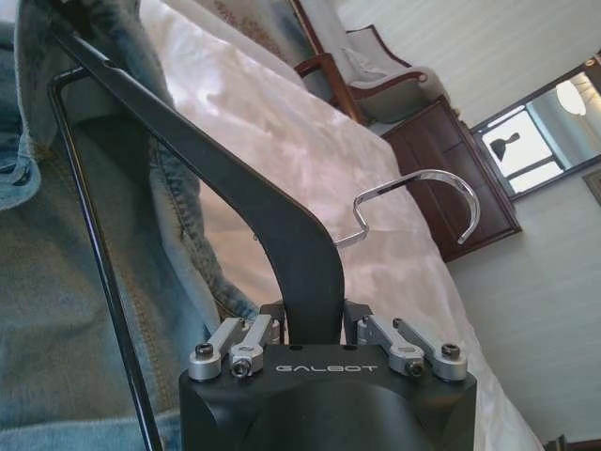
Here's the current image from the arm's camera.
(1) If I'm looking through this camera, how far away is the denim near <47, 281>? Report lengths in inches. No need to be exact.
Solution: I'd say 12 in.
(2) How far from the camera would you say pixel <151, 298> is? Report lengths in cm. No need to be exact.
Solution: The depth is 37 cm.
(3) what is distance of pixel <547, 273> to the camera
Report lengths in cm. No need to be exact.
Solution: 289 cm, roughly.
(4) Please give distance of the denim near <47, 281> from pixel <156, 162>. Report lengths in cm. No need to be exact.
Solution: ~14 cm
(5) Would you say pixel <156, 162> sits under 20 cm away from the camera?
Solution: no
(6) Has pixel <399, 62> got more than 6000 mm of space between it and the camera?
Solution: no
